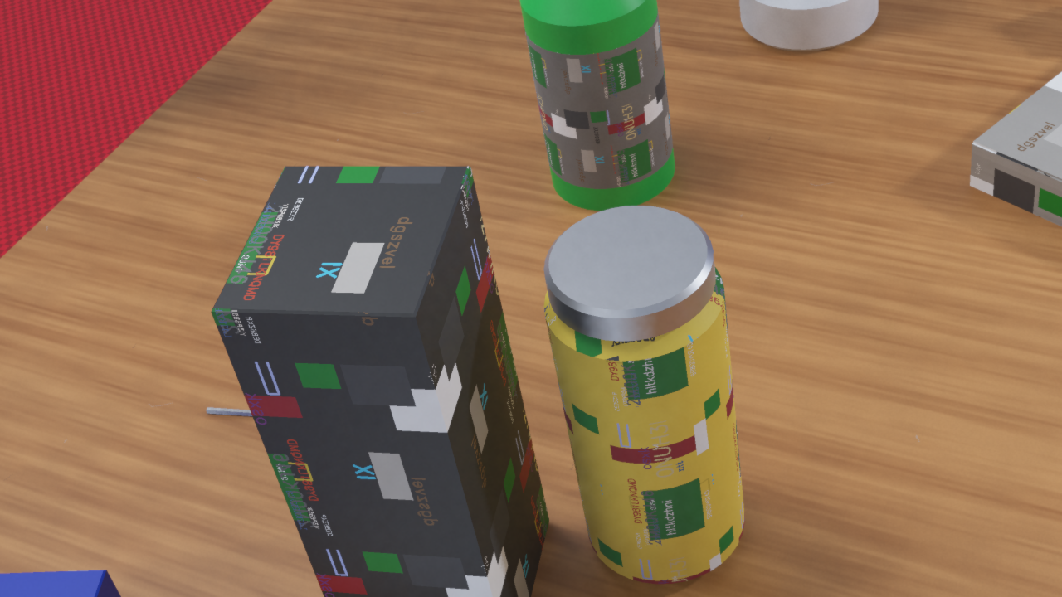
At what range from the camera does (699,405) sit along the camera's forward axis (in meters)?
0.551

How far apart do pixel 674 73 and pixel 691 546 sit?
0.373 meters

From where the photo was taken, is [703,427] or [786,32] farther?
[786,32]

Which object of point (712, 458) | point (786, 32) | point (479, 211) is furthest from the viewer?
point (786, 32)

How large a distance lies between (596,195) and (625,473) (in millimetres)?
259

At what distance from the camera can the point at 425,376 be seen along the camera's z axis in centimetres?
48.9

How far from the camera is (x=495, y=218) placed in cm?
81.4

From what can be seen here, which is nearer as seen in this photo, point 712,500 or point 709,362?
point 709,362

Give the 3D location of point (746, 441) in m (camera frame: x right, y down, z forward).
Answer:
(0.095, 0.063, 0.669)

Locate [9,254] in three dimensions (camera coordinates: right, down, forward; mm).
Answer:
(-295, -25, 857)

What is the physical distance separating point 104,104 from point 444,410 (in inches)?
77.41

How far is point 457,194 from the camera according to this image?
513 mm

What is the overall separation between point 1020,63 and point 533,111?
0.276 m

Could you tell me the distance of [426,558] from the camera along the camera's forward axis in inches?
21.93

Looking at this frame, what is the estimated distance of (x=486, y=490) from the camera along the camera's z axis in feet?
1.818

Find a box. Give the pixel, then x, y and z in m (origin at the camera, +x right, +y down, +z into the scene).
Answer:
(387, 383), at (-0.047, 0.028, 0.495)

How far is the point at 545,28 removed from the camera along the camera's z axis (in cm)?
73.8

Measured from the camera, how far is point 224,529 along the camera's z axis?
67.7cm
